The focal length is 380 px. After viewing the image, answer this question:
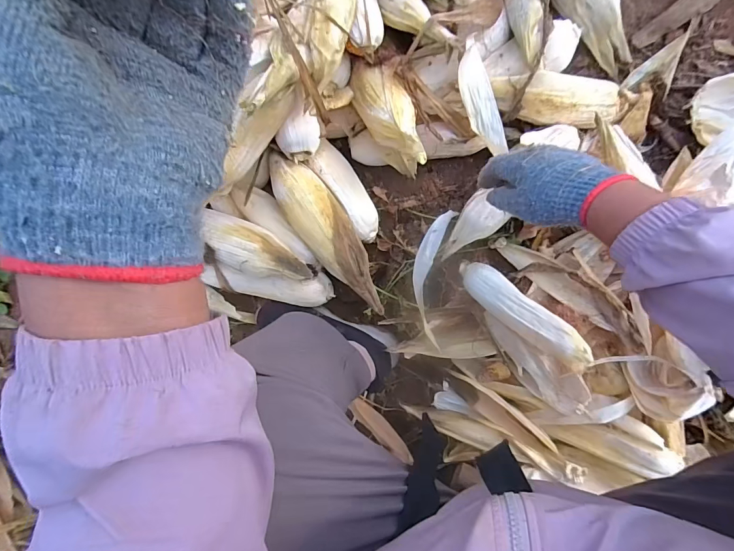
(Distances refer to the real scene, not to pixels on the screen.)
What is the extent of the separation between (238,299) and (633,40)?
765 mm

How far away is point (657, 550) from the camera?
0.191 m

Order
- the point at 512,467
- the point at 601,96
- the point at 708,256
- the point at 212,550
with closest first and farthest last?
1. the point at 212,550
2. the point at 708,256
3. the point at 512,467
4. the point at 601,96

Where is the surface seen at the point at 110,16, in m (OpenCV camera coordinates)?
(-0.109, -0.110, 0.162)

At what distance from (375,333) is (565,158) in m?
0.414

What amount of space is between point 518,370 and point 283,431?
44.5 cm

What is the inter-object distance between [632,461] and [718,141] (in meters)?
0.465

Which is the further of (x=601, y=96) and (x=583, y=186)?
(x=601, y=96)

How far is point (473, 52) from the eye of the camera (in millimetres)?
533

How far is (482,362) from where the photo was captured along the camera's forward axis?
26.12 inches

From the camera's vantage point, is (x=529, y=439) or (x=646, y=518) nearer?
(x=646, y=518)

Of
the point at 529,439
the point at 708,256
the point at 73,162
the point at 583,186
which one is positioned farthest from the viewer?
the point at 529,439

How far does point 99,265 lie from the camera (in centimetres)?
13.9

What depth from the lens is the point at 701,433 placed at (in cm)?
59.7

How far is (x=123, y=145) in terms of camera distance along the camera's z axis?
14.0 centimetres

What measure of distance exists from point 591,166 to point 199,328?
0.362 metres

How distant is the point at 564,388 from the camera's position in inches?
24.04

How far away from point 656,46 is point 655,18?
39 millimetres

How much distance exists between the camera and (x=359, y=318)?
0.696 metres

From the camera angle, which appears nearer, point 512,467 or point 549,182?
point 512,467

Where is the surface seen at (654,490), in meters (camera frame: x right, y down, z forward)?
(0.277, 0.207, 0.369)

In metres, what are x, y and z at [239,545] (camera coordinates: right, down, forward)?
(-0.066, 0.139, 0.198)

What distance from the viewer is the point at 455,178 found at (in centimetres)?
62.1
